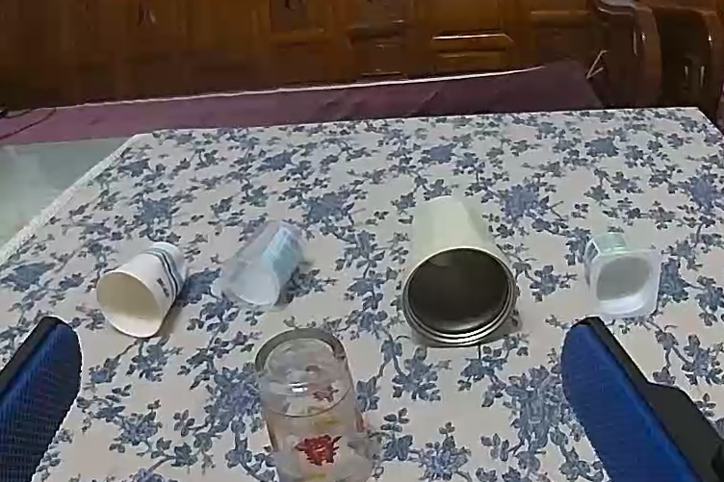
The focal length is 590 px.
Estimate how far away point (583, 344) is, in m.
0.10
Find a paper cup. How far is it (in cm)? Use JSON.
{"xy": [139, 294], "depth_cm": 51.1}
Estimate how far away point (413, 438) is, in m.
0.38
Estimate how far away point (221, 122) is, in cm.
143.1
